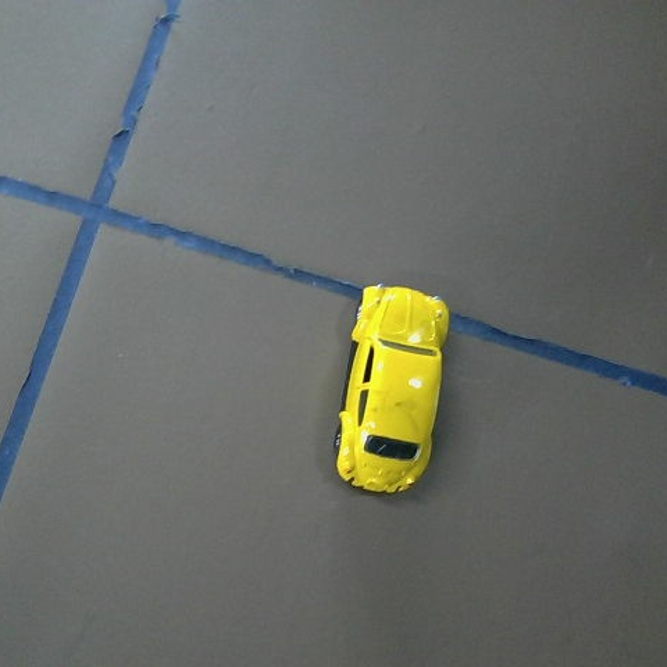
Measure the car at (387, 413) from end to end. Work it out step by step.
True size ~ 10.6 cm
Edge pixels: (375, 491), (408, 288)
Size in the image = sqrt((408 - 375)**2 + (491 - 288)**2) = 206 px
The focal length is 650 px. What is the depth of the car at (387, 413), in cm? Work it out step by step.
Distance = focal length * true size / size in the image = 650 * 10.6 / 206 = 33.4 cm
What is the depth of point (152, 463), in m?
0.333
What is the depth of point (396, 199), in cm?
37.4
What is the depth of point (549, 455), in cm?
35.0
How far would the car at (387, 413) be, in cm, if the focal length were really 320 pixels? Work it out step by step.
Distance = focal length * true size / size in the image = 320 * 10.6 / 206 = 16.5 cm
